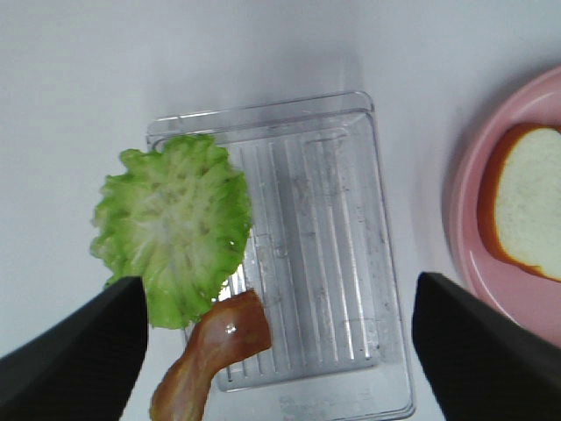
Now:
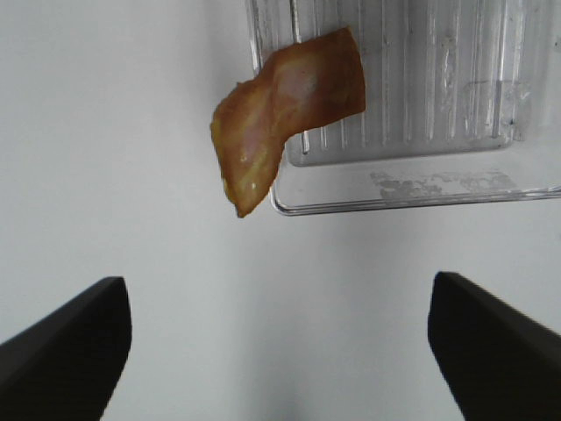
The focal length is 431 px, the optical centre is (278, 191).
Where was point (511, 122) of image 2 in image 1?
[377, 347]
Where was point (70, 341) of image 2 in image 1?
on the gripper
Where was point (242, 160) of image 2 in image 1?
out of view
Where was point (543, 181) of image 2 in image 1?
[408, 389]
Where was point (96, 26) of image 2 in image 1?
[70, 299]
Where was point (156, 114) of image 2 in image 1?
hidden
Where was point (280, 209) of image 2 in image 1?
out of view
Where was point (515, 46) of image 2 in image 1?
[368, 297]
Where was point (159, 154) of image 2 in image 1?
hidden
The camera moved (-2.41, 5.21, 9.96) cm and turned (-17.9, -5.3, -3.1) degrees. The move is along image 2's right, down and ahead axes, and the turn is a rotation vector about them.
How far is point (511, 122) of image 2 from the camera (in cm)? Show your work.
Same point in image 1: (377, 347)
Lens distortion: small
Corrected for the turn = (377, 347) rotated by (17.9, 5.3, 3.1) degrees = (408, 214)
Shift in x = 408 - 511 = -103 px
Pixels from centre = 408 - 278 = 130 px
Depth = (focal length * move right - pixels from centre * move ahead) / shift = (431 * (-2.41) - 130 * 9.96) / (-103) = (-1038.71 - 1294.8) / (-103) = -2333.51 / (-103) = 22.7 cm
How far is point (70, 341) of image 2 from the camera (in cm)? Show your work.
Same point in image 1: it moves with the camera, so can't triangulate
Estimated depth ~ 8.8 cm
